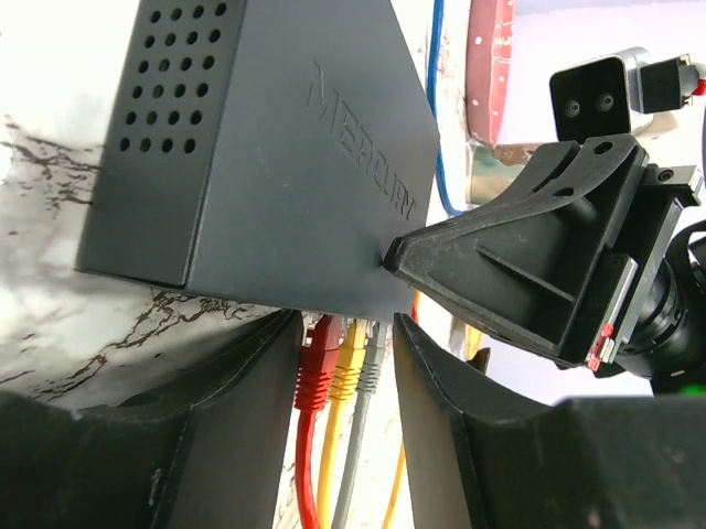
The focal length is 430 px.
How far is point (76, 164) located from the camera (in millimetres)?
75

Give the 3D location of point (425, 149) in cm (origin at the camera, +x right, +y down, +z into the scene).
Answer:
(3.1, -5.4, 19.3)

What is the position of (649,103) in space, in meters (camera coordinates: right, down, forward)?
(0.144, -0.082, 0.210)

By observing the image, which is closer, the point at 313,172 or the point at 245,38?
the point at 245,38

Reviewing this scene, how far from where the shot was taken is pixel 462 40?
36.5 cm

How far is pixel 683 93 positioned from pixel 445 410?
216mm

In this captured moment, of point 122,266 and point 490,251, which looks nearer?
point 122,266

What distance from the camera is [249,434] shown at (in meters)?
0.091

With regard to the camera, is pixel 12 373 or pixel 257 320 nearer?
pixel 12 373

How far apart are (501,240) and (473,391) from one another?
0.105m

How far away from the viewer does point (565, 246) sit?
0.188m

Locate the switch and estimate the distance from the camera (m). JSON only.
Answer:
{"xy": [276, 165], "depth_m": 0.088}

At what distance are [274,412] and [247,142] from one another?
70mm

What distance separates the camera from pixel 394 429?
320mm

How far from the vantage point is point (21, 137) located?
0.217 ft

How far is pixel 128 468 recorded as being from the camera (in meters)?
0.047

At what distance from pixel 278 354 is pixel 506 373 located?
26.47 inches

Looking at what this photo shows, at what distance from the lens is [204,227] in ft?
0.229
